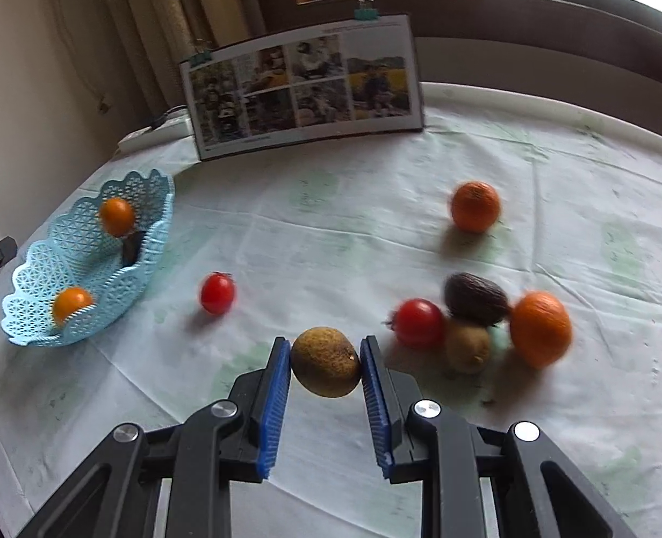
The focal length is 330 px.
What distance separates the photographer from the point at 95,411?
0.174 meters

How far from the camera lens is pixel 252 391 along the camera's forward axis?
0.290 ft

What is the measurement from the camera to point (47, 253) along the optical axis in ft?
0.873

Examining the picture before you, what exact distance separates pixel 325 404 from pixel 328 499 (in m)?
0.050

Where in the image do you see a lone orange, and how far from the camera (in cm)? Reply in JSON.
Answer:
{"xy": [475, 206], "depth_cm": 20.9}

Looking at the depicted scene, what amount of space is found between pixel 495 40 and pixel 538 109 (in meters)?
0.320

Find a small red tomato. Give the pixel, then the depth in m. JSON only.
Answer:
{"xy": [217, 292], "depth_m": 0.208}

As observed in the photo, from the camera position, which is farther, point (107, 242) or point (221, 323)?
point (107, 242)

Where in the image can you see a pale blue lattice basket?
(60, 322)

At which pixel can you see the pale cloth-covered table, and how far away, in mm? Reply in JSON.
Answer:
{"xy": [570, 445], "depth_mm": 114}

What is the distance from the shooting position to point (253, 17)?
65.7 centimetres

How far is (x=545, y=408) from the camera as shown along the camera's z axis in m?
0.132

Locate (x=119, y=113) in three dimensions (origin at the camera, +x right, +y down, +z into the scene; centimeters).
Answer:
(-61.7, -45.2, 74.1)

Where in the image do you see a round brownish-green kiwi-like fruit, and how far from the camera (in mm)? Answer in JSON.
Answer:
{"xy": [326, 362], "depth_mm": 111}

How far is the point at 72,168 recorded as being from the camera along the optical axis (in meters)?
0.671

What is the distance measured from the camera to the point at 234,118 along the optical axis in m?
0.370

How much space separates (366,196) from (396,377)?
205 millimetres

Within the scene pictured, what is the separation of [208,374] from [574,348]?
21.9 centimetres

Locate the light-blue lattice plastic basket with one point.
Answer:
(33, 332)

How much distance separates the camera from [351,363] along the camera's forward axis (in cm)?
11.2

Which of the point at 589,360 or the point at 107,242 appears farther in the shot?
the point at 107,242

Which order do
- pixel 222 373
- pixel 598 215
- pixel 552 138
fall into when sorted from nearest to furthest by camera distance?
pixel 222 373 < pixel 598 215 < pixel 552 138

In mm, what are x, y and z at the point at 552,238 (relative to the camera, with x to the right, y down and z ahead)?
(165, -22, 205)
